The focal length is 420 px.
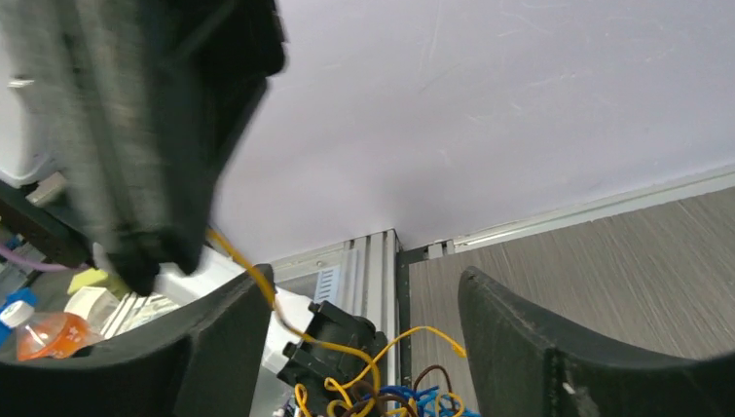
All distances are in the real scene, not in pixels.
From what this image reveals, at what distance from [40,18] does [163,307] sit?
0.82 meters

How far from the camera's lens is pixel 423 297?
567 mm

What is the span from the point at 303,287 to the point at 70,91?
627 millimetres

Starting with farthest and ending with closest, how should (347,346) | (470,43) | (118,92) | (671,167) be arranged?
(671,167) → (470,43) → (347,346) → (118,92)

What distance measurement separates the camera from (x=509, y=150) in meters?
0.62

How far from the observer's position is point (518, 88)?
1.841ft

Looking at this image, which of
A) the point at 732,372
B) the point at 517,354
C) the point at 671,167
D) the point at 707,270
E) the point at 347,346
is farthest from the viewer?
the point at 671,167

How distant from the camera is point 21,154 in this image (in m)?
0.30

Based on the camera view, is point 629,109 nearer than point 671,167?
Yes

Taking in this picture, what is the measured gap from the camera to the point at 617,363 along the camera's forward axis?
0.06 metres

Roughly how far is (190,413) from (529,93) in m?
0.58

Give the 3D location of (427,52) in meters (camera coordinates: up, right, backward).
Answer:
(0.198, 0.077, -0.540)

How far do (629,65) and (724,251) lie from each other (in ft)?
0.82

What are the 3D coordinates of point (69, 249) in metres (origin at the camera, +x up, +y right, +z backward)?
(-0.035, -0.248, -0.349)

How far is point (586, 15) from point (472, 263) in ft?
1.11

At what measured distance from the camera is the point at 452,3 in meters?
0.51

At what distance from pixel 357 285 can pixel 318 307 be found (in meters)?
0.24

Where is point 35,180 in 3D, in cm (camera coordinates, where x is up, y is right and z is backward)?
(2.2, -26.5, -33.7)

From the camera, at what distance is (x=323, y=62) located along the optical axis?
0.55 m

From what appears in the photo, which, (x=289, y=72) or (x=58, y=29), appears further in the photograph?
(x=289, y=72)

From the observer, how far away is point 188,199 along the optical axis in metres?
0.07

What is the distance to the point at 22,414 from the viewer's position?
4.7 cm

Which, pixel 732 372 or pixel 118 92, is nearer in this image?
pixel 732 372
